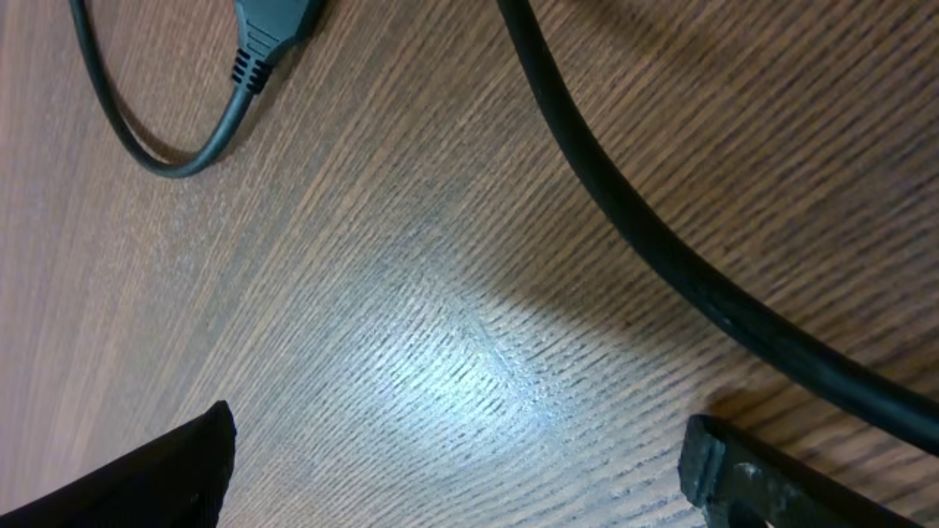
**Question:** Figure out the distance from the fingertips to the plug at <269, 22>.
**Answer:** Roughly 11.9 centimetres

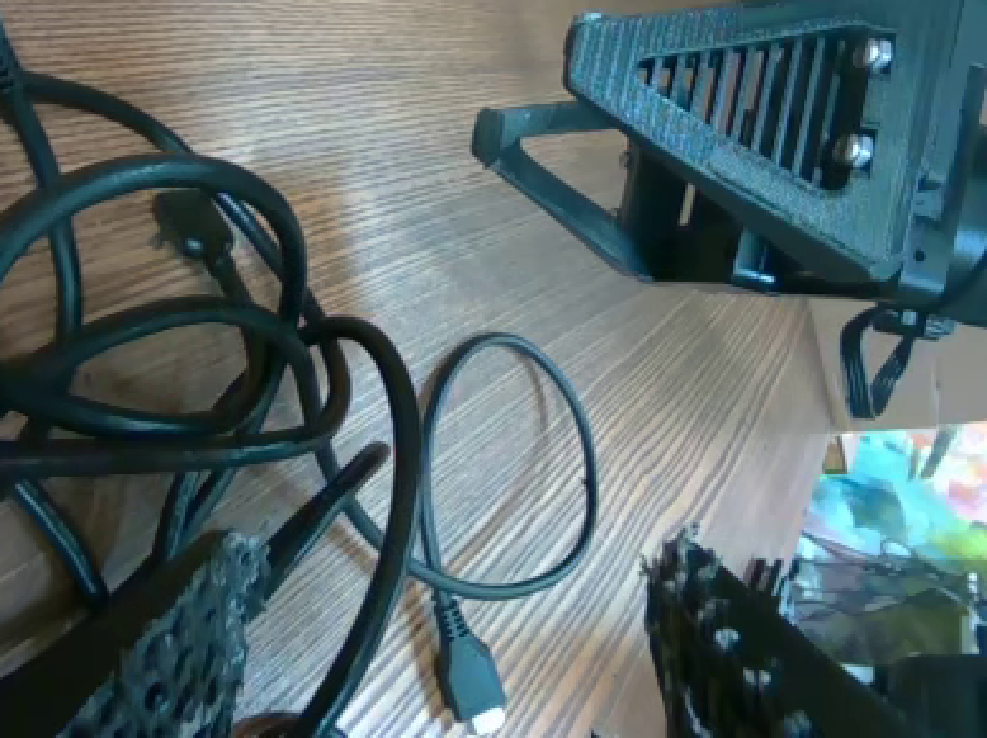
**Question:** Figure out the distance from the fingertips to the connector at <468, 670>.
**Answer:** Roughly 22.6 centimetres

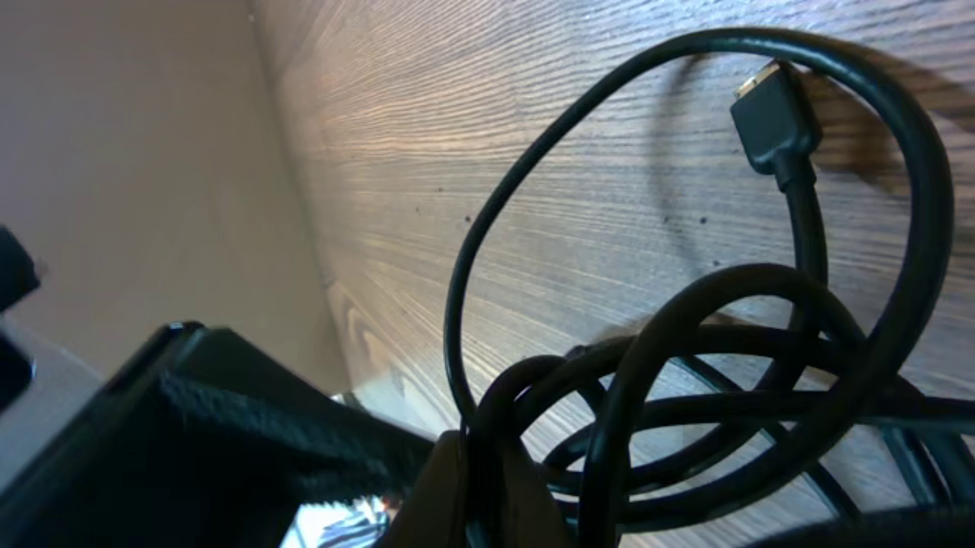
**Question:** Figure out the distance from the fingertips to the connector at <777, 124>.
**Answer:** Roughly 9.9 centimetres

